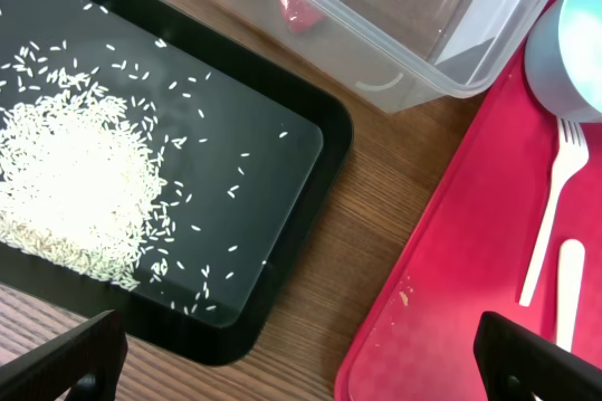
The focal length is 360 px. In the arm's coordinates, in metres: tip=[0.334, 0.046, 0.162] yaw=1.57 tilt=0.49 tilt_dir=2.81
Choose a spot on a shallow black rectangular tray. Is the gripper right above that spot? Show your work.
Shallow black rectangular tray: at (215, 344)
Going straight down, the gripper lands at: (261, 249)
Error right in the image ≈ -0.031 m
Error up in the image ≈ -0.062 m
Image right, in the arm's axes = (cos(yaw), sin(yaw)) = (cos(1.57), sin(1.57)) = (0.001, 1.000)
Image up, in the arm's axes = (-sin(yaw), cos(yaw)) = (-1.000, 0.001)
Move = error right × image right + error up × image up = -0.031 × (0.001, 1.000) + (-0.062) × (-1.000, 0.001) = (0.062, -0.031) m
Goal = tip + move = (0.334, 0.046) + (0.062, -0.031) = (0.396, 0.015) m
Length of the move = √(0.062² + (-0.031)²) = 0.069 m
Lined up (within 0.02 m)? 0.069 ≥ 0.02, so no
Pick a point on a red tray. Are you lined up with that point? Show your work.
Red tray: at (457, 275)
Going straight down, the gripper lands at: (261, 249)
Error right in the image ≈ 0.158 m
Error up in the image ≈ -0.023 m
Image right, in the arm's axes = (cos(yaw), sin(yaw)) = (cos(1.57), sin(1.57)) = (0.001, 1.000)
Image up, in the arm's axes = (-sin(yaw), cos(yaw)) = (-1.000, 0.001)
Move = error right × image right + error up × image up = 0.158 × (0.001, 1.000) + (-0.023) × (-1.000, 0.001) = (0.023, 0.158) m
Goal = tip + move = (0.334, 0.046) + (0.023, 0.158) = (0.357, 0.204) m
Length of the move = √(0.023² + 0.158²) = 0.160 m
Lined up (within 0.02 m)? 0.160 ≥ 0.02, so no
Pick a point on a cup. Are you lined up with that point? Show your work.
Cup: at (594, 39)
Going straight down, the gripper lands at: (261, 249)
Error right in the image ≈ 0.281 m
Error up in the image ≈ 0.176 m
Image right, in the arm's axes = (cos(yaw), sin(yaw)) = (cos(1.57), sin(1.57)) = (0.001, 1.000)
Image up, in the arm's axes = (-sin(yaw), cos(yaw)) = (-1.000, 0.001)
Move = error right × image right + error up × image up = 0.281 × (0.001, 1.000) + 0.176 × (-1.000, 0.001) = (-0.176, 0.281) m
Goal = tip + move = (0.334, 0.046) + (-0.176, 0.281) = (0.158, 0.327) m
Length of the move = √((-0.176)² + 0.281²) = 0.332 m
Lined up (within 0.02 m)? 0.332 ≥ 0.02, so no
